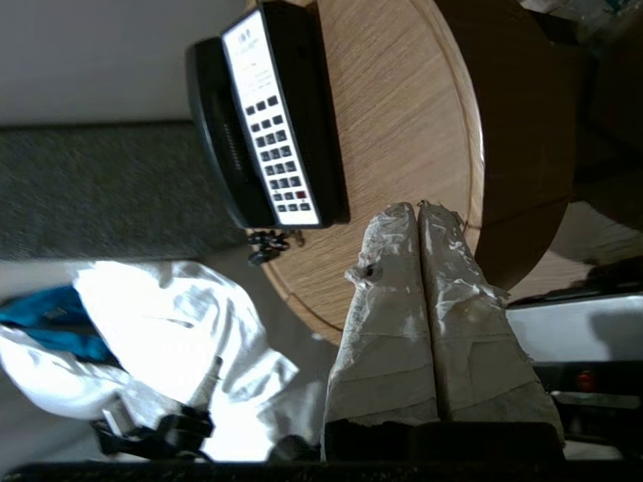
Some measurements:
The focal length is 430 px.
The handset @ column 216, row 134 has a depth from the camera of 45 cm.
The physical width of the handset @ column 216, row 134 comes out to 4 cm.
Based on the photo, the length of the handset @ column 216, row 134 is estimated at 19 cm.
